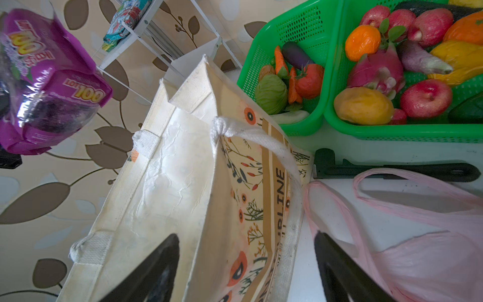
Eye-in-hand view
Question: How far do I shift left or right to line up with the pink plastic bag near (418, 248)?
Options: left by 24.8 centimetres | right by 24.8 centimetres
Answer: right by 24.8 centimetres

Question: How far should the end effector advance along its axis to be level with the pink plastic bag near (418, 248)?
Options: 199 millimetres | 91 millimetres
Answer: 91 millimetres

